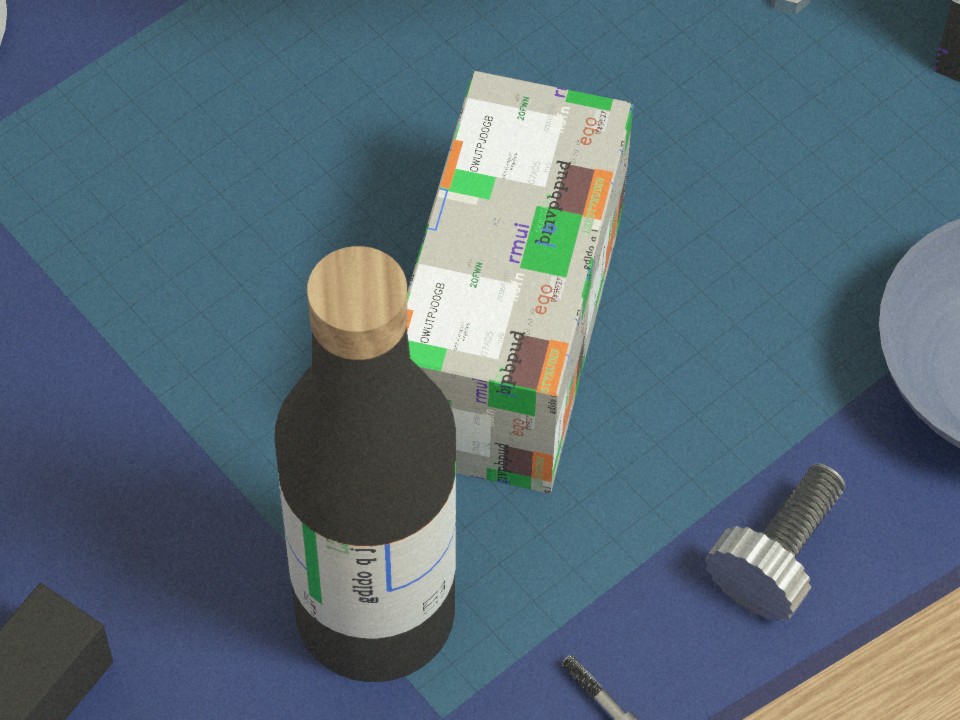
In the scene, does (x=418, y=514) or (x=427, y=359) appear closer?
(x=418, y=514)

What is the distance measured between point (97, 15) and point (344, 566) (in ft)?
1.110

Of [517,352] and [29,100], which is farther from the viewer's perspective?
[29,100]

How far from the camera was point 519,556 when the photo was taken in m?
1.041

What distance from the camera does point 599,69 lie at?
1152mm

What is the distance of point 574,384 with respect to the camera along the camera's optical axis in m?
1.054

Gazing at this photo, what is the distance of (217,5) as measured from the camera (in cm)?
116.7

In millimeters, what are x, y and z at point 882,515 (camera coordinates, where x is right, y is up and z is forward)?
(154, -59, 1051)

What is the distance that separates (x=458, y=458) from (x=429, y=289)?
0.247 feet

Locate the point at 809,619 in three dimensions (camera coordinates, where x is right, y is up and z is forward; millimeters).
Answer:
(123, -97, 1030)

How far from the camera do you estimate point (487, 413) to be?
1.010m

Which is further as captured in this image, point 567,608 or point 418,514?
point 567,608

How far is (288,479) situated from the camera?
0.901m

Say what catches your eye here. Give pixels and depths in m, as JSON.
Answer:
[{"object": "bolt", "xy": [773, 551], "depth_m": 1.001}, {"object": "box", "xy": [518, 268], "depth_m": 1.011}]

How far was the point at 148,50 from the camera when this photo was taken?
1.155m

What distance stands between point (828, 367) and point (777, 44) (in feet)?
0.513

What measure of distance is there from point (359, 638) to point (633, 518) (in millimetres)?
128

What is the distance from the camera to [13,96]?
114.3cm
